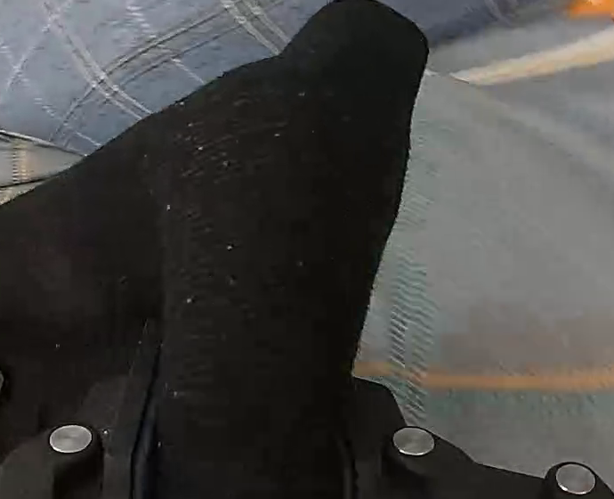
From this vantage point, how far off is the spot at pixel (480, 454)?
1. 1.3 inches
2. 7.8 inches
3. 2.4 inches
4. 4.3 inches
2.
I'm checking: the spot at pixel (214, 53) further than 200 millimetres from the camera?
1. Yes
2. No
1.
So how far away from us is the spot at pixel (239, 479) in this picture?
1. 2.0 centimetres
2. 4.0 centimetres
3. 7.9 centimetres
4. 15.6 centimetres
3.
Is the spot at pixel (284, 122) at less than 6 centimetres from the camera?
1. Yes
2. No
2.
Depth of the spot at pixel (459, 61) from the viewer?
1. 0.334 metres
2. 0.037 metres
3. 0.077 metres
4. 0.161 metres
1.
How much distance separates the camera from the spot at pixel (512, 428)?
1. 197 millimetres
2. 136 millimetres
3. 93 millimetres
1.
